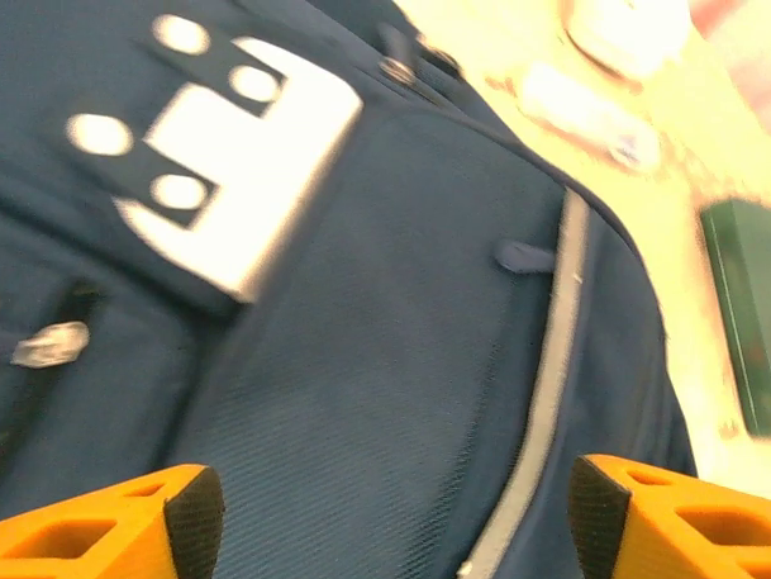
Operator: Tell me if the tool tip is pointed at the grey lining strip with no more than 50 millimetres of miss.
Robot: No
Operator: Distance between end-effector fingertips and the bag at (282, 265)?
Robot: 119 millimetres
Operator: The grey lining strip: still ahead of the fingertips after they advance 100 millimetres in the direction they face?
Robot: No
